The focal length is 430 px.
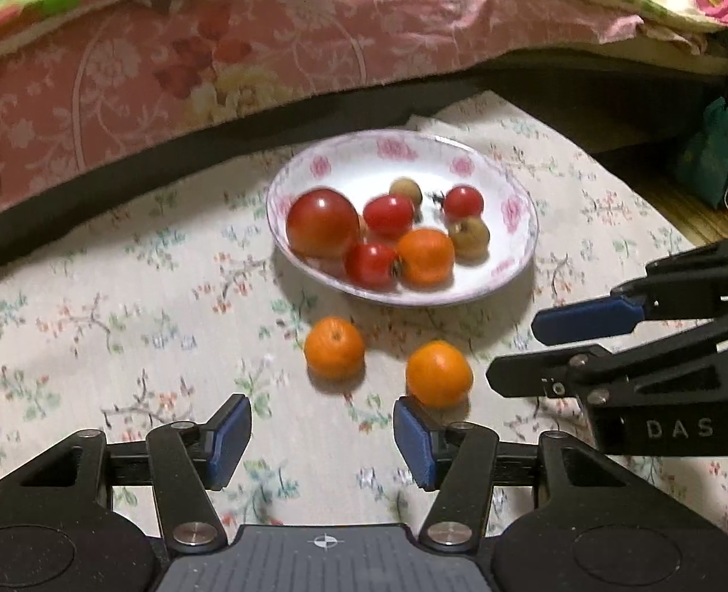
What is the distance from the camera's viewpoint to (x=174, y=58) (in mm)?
268

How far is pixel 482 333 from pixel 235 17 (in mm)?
296

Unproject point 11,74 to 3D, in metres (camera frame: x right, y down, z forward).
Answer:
(-0.258, -0.172, 0.208)

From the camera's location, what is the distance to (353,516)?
0.18 metres

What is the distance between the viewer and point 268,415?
0.21m

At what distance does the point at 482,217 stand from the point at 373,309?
0.381ft

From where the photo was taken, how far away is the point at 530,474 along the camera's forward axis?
3.63 inches

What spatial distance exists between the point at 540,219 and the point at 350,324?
7.69 inches

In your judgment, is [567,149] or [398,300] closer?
[398,300]

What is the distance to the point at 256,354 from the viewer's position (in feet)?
0.77

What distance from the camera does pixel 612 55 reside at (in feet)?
1.67

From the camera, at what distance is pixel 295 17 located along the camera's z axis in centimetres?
29.9

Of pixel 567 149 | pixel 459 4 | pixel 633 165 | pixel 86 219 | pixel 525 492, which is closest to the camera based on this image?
pixel 525 492

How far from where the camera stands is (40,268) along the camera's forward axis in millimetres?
267

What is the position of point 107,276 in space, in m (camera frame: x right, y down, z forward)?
(-0.182, -0.015, 0.268)

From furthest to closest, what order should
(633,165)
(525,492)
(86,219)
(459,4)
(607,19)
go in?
(633,165) > (607,19) > (459,4) > (86,219) > (525,492)

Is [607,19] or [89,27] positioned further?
[607,19]

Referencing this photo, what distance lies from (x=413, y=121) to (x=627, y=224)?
0.23 m

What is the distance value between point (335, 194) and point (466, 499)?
0.647 ft

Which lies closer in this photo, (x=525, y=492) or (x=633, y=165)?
(x=525, y=492)

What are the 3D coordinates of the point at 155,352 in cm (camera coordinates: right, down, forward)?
(-12.2, 3.3, 23.0)

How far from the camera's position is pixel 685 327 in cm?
25.8

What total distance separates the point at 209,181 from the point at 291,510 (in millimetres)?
266
